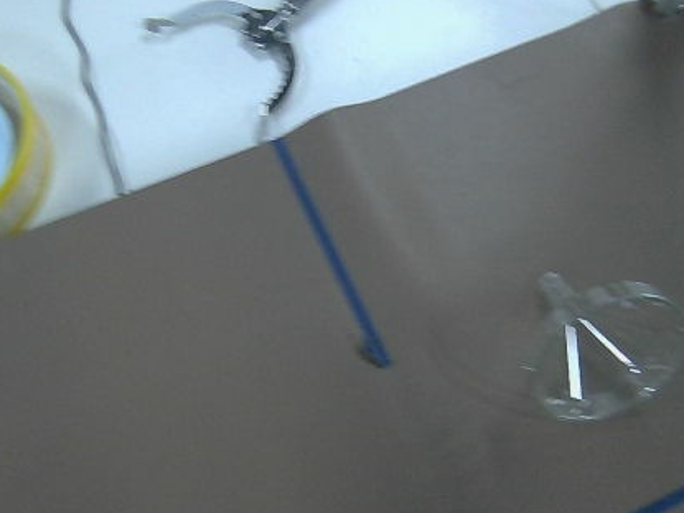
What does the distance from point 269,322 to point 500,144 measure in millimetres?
248

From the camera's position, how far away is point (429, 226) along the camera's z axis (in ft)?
2.032

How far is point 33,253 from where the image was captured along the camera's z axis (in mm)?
592

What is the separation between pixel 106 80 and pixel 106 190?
0.429 feet

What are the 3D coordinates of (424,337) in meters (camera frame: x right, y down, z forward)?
(0.062, 0.061, 0.580)

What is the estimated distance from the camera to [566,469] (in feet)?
1.782

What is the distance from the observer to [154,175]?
715 millimetres

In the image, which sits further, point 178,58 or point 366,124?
point 178,58

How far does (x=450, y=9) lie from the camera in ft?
2.730

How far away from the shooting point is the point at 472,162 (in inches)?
25.44

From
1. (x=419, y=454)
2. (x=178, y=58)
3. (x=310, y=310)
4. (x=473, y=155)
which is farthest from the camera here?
(x=178, y=58)

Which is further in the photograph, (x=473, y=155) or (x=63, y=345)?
(x=473, y=155)

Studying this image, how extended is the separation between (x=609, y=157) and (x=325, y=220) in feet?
0.806

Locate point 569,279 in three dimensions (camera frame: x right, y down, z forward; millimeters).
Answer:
(178, 18, 607)

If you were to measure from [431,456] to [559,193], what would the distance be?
0.803 ft

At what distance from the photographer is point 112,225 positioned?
606 mm

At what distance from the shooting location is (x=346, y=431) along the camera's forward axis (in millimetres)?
547

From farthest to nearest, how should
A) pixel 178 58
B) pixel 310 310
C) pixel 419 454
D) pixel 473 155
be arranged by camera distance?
pixel 178 58, pixel 473 155, pixel 310 310, pixel 419 454

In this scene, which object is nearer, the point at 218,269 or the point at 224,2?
the point at 218,269

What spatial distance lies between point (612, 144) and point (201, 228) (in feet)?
1.150

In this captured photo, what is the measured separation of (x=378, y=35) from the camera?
0.813 meters

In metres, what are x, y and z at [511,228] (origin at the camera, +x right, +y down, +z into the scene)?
(0.136, -0.022, 0.623)

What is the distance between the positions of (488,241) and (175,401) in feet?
0.897
